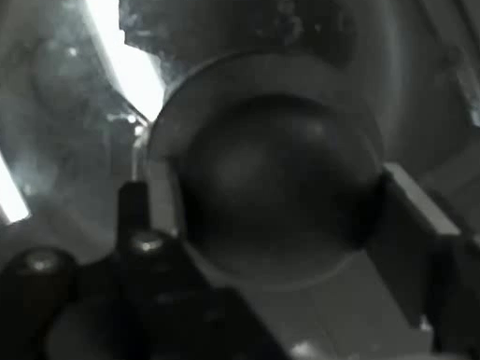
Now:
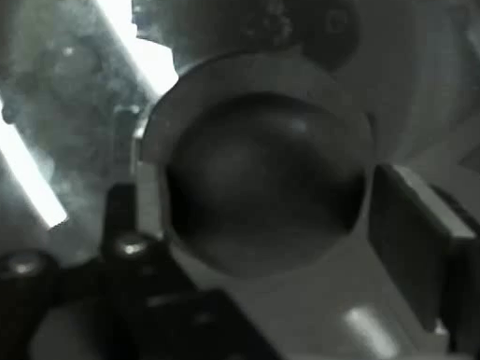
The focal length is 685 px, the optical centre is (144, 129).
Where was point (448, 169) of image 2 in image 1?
hidden
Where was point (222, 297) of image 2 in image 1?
on the gripper
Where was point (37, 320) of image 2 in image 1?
on the gripper
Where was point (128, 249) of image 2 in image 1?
on the gripper
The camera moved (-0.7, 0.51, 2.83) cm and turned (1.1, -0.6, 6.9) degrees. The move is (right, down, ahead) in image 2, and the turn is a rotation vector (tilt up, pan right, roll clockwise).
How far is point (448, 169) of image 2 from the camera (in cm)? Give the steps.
In image 1: hidden, so can't triangulate
Depth by eye ≈ 21.4 cm
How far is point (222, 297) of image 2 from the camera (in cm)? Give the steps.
In image 1: it moves with the camera, so can't triangulate
Depth by eye ≈ 10.3 cm
